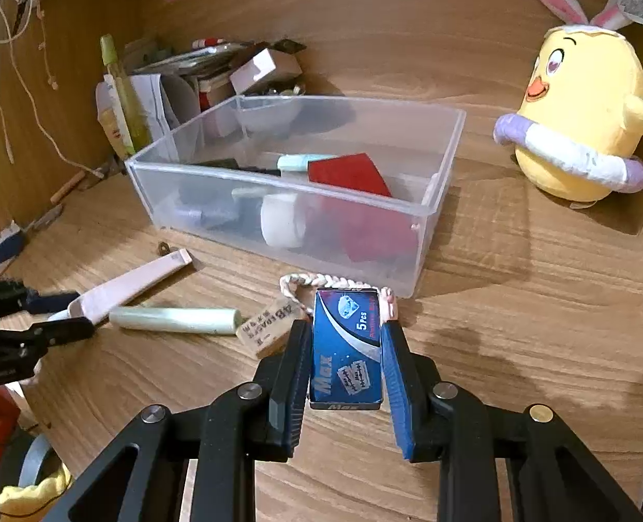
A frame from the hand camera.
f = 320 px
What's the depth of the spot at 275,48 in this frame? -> 14 inches
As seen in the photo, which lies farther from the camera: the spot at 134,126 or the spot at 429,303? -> the spot at 134,126
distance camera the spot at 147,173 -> 9 inches
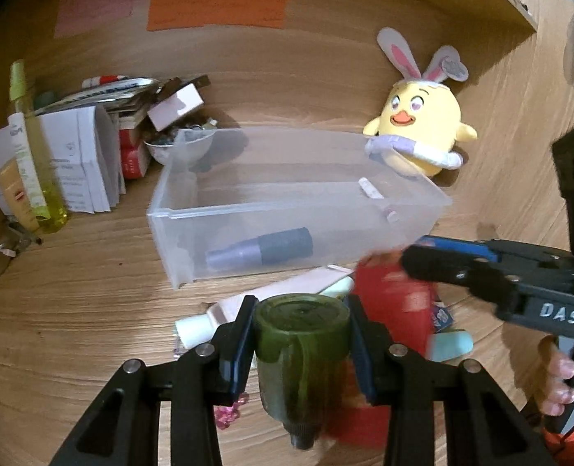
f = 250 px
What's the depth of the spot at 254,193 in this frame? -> 12 inches
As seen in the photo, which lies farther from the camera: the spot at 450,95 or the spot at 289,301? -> the spot at 450,95
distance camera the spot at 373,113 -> 17 inches
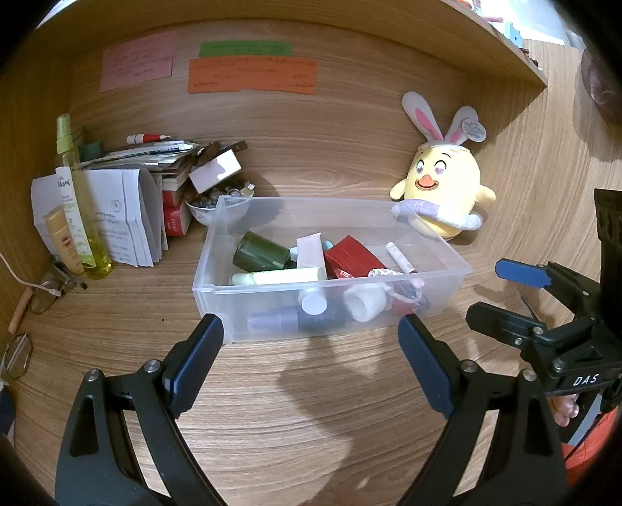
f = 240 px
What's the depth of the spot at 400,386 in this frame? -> 7 inches
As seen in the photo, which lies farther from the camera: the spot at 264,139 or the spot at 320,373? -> the spot at 264,139
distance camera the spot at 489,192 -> 11 inches
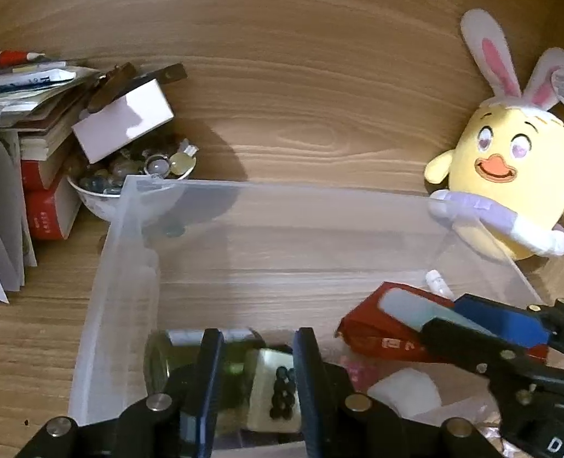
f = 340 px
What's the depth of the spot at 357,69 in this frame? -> 12 inches
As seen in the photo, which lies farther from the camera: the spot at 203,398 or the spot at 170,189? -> the spot at 170,189
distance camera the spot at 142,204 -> 8 inches
